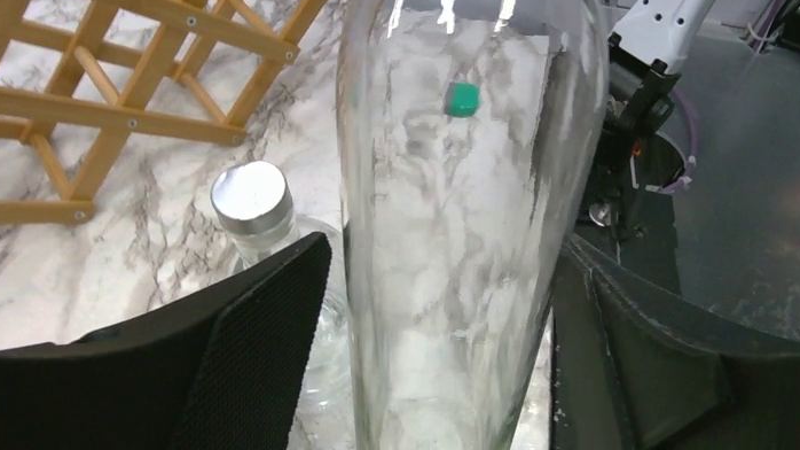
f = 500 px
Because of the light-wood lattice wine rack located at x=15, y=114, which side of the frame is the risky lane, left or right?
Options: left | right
left
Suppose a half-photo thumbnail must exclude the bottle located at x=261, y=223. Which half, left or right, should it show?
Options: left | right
right
